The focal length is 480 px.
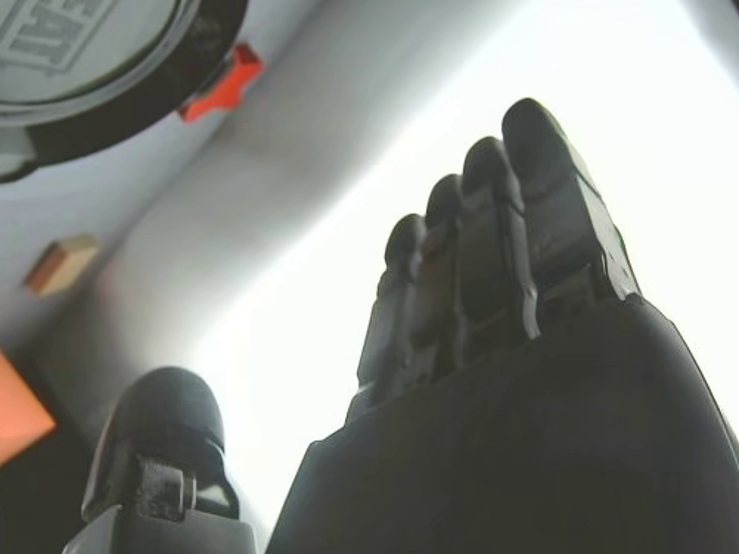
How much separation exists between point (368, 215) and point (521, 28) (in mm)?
167

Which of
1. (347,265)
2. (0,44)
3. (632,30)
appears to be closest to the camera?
(0,44)

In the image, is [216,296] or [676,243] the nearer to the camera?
[676,243]

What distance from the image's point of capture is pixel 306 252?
41.7cm

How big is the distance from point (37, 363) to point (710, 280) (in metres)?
0.650

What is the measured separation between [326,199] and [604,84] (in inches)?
8.40

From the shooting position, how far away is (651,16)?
0.290 metres

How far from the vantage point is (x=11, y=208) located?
12.18 inches

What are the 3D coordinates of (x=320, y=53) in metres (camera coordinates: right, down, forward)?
(-0.034, -0.157, 0.355)

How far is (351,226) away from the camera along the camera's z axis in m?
0.400

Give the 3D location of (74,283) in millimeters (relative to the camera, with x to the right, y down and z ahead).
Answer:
(-270, 7, 465)

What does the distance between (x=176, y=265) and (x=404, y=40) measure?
274 mm

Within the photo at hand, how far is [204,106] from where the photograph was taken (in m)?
0.323

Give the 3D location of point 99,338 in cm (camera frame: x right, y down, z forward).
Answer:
(-27.3, 6.3, 51.0)

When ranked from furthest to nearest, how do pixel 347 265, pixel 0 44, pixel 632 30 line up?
pixel 347 265, pixel 632 30, pixel 0 44

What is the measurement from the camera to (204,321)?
46.6 centimetres

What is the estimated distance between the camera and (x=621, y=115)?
31.5 centimetres

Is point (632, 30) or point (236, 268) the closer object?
point (632, 30)

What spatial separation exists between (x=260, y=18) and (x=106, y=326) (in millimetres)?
342

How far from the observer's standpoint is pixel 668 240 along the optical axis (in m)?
0.332

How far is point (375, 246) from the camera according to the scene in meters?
0.402

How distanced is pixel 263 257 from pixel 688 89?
33.4cm

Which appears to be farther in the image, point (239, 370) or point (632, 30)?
point (239, 370)
